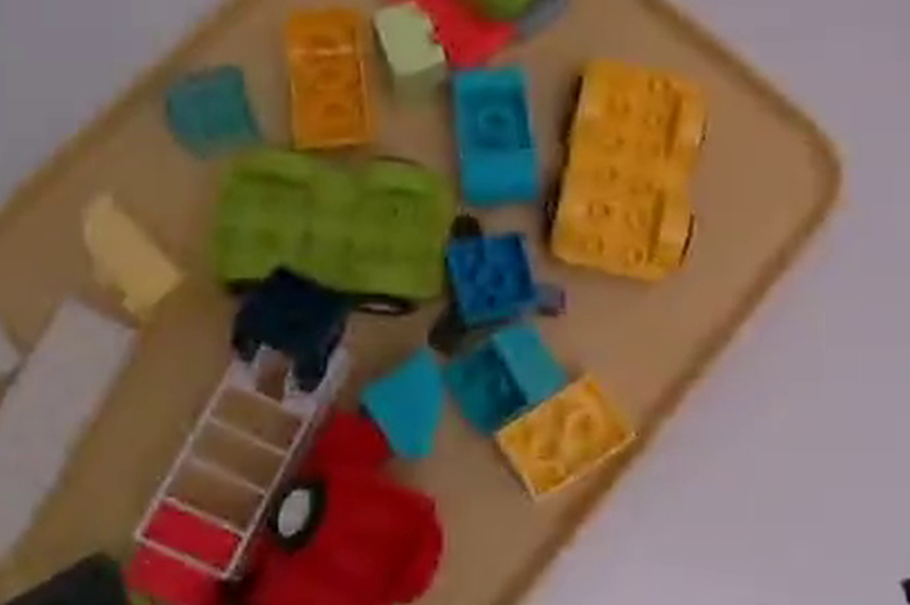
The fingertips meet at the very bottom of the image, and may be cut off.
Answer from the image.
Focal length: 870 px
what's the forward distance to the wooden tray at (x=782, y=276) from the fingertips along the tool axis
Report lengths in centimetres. ~28.7 cm.
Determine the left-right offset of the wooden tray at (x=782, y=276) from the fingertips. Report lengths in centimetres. Right by 11.7 cm.
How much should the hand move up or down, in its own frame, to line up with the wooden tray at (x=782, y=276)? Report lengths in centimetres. Down by 9.9 cm.
